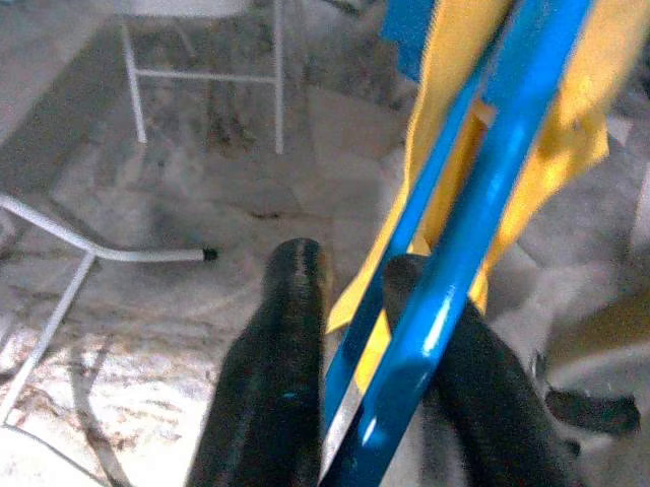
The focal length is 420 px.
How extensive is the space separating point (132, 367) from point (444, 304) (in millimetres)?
834

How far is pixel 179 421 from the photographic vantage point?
0.71 m

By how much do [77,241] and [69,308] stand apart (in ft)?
0.62

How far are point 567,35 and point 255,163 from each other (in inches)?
39.31

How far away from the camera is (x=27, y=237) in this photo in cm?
92.2

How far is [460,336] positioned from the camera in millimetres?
64

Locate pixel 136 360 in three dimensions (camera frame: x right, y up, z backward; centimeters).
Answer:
(-36.5, -22.5, -77.3)

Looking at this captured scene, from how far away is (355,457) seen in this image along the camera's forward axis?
6.5cm

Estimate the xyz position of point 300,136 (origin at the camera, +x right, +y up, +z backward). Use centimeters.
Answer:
(-7.6, 28.2, -108.7)

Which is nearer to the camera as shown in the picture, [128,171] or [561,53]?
[561,53]

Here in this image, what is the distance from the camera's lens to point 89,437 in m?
0.70

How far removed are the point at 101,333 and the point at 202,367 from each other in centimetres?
22.4

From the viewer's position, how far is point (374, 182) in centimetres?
99.1

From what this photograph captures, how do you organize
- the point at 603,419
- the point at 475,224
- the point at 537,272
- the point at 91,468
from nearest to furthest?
1. the point at 475,224
2. the point at 603,419
3. the point at 91,468
4. the point at 537,272

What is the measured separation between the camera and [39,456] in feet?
2.26

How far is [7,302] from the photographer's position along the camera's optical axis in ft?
2.75

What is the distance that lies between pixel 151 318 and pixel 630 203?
108.9cm

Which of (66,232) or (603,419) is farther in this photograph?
(66,232)

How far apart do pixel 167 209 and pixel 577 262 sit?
36.49 inches

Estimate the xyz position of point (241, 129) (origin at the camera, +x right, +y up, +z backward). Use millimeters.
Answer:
(-237, 306, -1106)

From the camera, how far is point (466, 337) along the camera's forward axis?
0.06 meters

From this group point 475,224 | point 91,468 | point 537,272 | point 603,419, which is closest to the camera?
point 475,224

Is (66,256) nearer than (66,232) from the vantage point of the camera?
No
